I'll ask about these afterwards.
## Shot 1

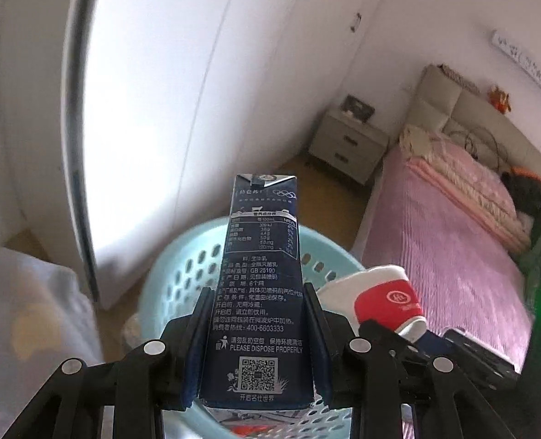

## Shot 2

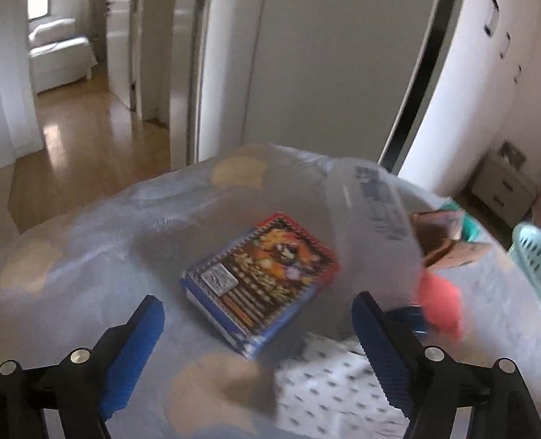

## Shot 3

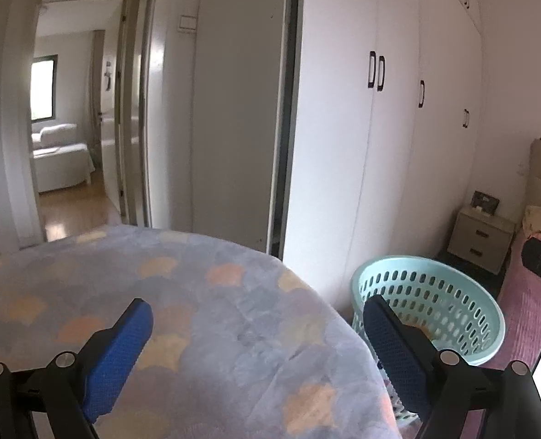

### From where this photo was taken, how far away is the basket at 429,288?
47.0 centimeters

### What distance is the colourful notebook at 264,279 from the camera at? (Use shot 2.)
17.0 centimeters

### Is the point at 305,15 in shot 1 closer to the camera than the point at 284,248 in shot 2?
nope

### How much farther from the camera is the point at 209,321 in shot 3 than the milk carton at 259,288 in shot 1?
17.6 centimeters

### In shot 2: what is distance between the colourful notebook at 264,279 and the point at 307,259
3.4 centimeters

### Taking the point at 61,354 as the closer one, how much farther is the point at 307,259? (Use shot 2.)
6.8 centimeters

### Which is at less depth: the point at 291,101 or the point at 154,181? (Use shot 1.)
the point at 154,181

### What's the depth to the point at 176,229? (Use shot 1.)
99.0 centimeters

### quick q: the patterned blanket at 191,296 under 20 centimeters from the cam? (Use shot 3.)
nope

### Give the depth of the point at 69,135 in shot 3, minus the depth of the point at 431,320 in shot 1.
288.7 centimeters

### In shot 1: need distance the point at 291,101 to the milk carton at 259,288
131.5 centimeters

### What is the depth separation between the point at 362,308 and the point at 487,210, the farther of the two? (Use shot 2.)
166.9 centimeters

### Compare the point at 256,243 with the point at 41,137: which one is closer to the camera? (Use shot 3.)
the point at 256,243

